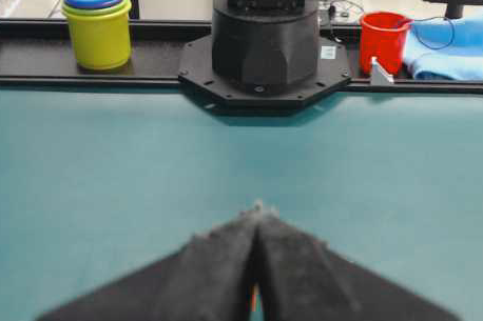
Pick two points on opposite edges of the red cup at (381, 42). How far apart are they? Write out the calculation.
Real size ≈ 5.5 cm
Edges: (360, 41), (403, 44)
Apparent size = sqrt((403 - 360)^2 + (44 - 41)^2) = 43 px
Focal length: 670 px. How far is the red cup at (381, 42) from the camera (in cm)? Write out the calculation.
Depth = focal length * real size / apparent size = 670 * 5.5 / 43 = 85.7 cm
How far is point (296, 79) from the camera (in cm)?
78.3
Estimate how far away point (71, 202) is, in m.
0.636
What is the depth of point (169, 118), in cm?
78.3
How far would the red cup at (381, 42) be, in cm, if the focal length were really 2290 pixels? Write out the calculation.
Depth = focal length * real size / apparent size = 2290 * 5.5 / 43 = 292.9 cm
